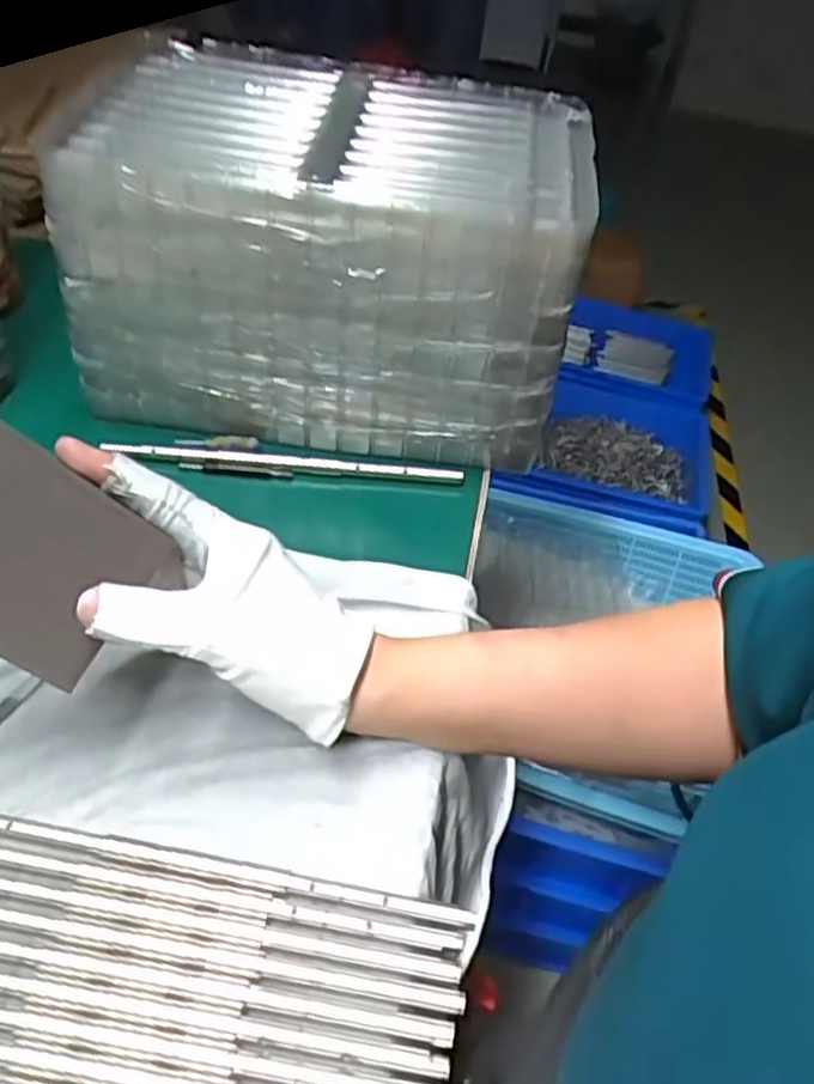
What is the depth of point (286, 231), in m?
0.428
